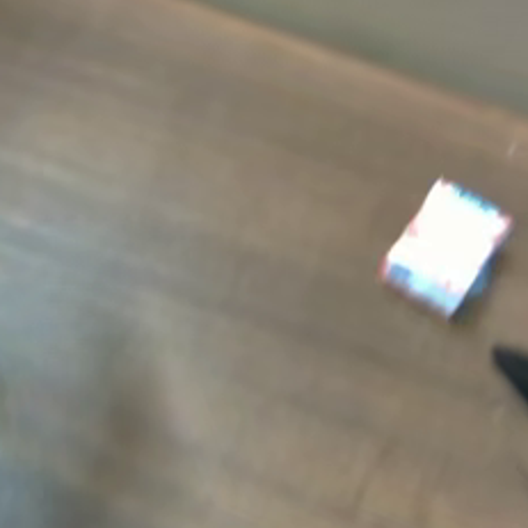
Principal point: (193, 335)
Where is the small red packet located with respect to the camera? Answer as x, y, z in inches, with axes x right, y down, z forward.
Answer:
(6.0, -1.9, 17.8)
